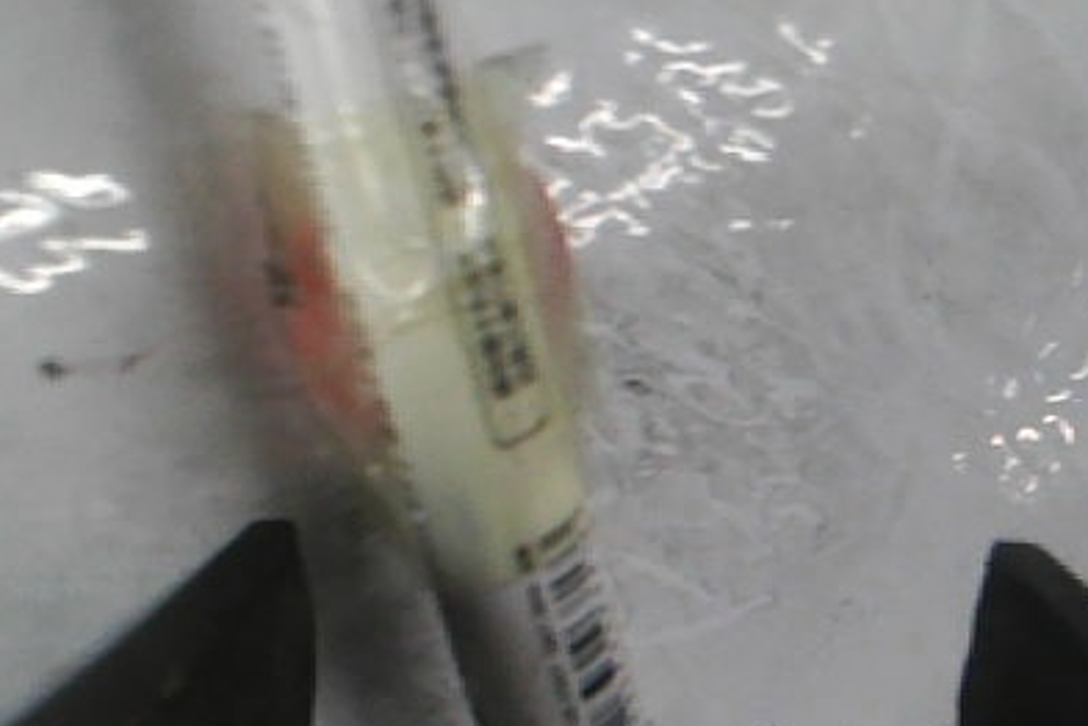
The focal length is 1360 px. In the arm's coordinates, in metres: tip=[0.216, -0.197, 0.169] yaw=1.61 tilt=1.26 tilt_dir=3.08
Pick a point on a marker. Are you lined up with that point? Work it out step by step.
Marker: pixel (427, 339)
Going straight down, the gripper lands at: (607, 684)
Error right in the picture ≈ -0.024 m
Error up in the picture ≈ 0.007 m
Picture right, in the arm's axes = (cos(yaw), sin(yaw)) = (cos(1.61), sin(1.61)) = (-0.039, 0.999)
Picture up, in the arm's axes = (-sin(yaw), cos(yaw)) = (-0.999, -0.039)
Move = error right · picture right + error up · picture up = -0.024 · (-0.039, 0.999) + 0.007 · (-0.999, -0.039) = (-0.006, -0.024) m
Target = tip + move = (0.216, -0.197) + (-0.006, -0.024) = (0.210, -0.221) m
Distance to move = √((-0.006)² + (-0.024)²) = 0.025 m
Lined up (within 0.02 m)? 0.025 ≥ 0.02, so no
